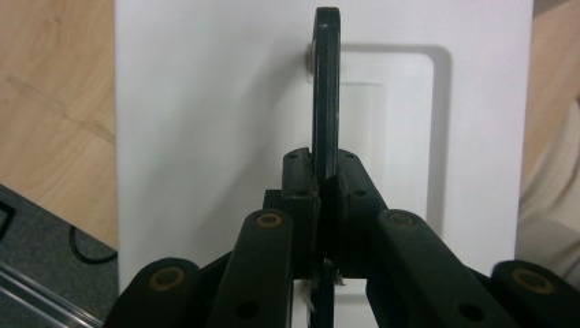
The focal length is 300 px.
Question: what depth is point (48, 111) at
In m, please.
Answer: 0.249 meters

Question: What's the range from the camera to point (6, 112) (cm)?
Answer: 25.0 centimeters

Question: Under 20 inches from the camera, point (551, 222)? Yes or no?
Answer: Yes

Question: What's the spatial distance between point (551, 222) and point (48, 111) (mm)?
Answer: 473 millimeters

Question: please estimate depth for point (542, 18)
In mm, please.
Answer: 239 millimeters

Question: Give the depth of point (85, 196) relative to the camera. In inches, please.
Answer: 9.9 inches

